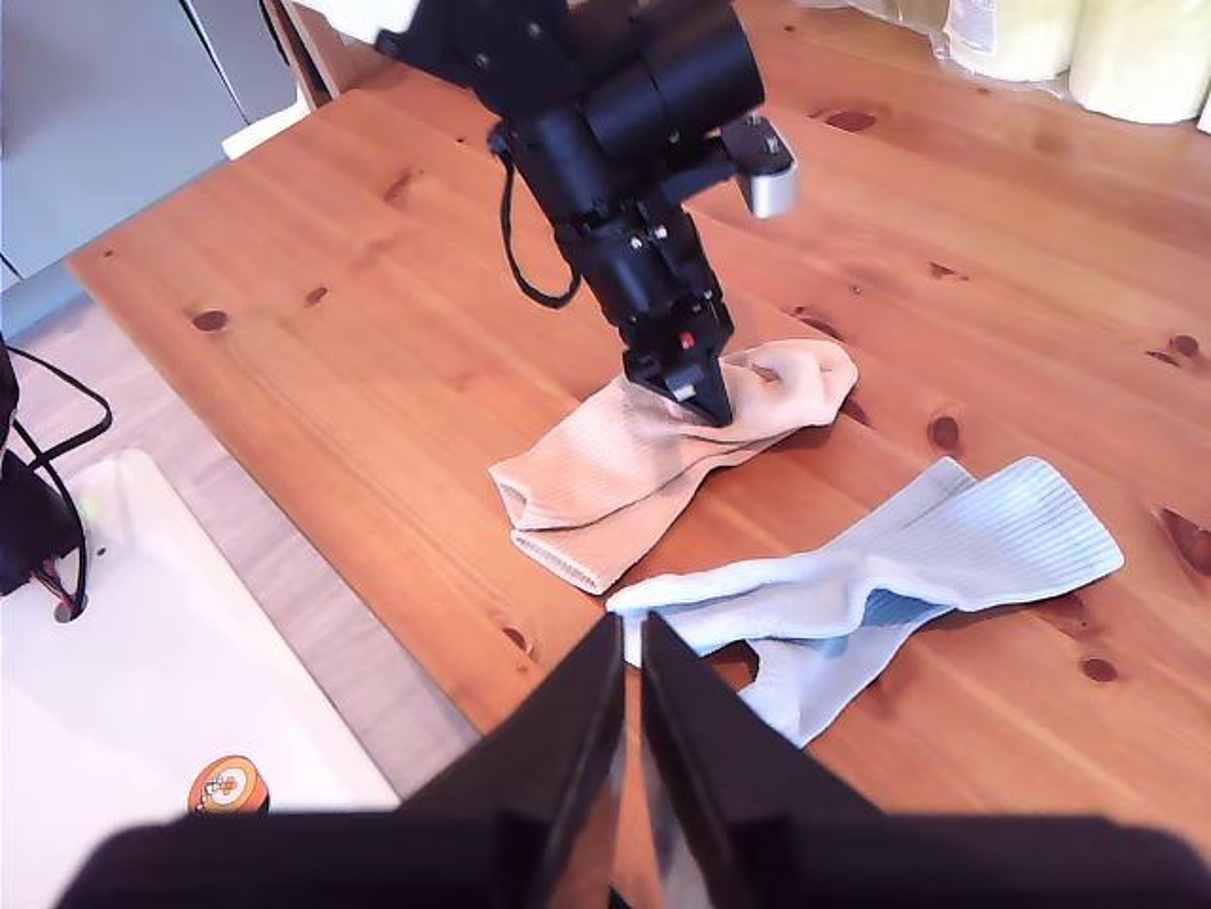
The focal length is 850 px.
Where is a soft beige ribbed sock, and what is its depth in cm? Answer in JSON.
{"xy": [598, 491], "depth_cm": 48.8}
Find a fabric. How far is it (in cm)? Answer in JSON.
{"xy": [825, 616], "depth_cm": 38.4}
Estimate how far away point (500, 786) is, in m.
0.082
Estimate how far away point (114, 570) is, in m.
0.506
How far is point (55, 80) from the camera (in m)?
1.682
